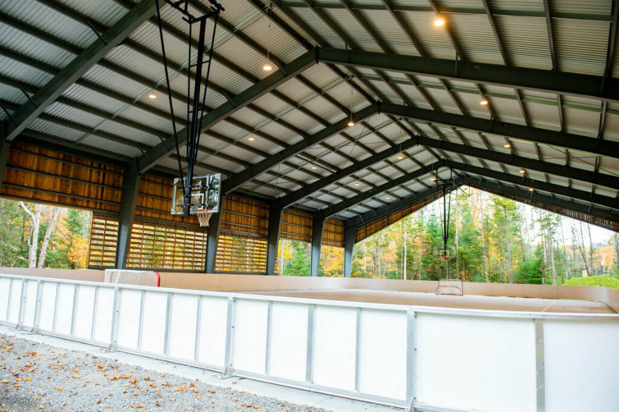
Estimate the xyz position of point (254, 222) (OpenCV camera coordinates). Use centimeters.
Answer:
(-433, 130, 3145)

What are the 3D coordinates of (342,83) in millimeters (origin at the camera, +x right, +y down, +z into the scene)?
(1652, -6170, 20156)

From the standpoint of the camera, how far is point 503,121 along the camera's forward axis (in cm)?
1836

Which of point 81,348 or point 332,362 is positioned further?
point 81,348

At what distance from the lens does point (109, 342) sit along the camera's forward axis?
316 inches

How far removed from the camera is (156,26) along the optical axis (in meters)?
14.2

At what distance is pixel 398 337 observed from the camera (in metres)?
5.18

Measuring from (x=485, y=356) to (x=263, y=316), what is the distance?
317 centimetres

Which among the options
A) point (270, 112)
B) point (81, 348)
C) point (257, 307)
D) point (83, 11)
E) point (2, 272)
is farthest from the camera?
point (270, 112)

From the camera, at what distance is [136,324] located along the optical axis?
7.75m

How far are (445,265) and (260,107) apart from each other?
31026 mm

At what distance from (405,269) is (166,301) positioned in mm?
41748

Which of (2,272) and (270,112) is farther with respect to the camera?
(270,112)

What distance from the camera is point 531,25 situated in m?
10.8

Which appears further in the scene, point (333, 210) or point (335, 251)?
point (335, 251)

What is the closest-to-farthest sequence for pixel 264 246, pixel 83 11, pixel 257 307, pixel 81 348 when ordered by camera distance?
1. pixel 257 307
2. pixel 81 348
3. pixel 83 11
4. pixel 264 246

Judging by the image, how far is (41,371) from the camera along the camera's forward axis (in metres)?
6.60

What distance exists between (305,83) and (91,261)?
14.3 m

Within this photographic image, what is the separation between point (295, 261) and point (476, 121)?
32071 mm

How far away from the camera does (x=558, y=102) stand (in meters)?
14.4

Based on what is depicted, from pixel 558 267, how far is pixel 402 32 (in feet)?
120

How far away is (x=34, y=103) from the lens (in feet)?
52.5

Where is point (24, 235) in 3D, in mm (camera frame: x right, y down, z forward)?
(-25265, 2652, 35625)
